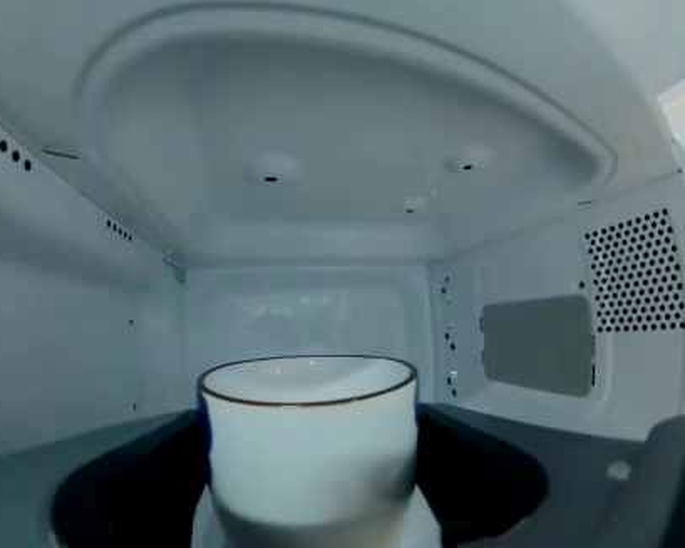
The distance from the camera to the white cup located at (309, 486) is 53 mm.
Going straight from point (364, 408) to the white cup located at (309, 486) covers 26 mm.
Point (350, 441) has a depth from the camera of 57 mm.
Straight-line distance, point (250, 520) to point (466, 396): 285 mm.
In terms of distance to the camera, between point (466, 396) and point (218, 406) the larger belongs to point (466, 396).
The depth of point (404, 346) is 336 mm.
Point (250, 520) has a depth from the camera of 53 mm.
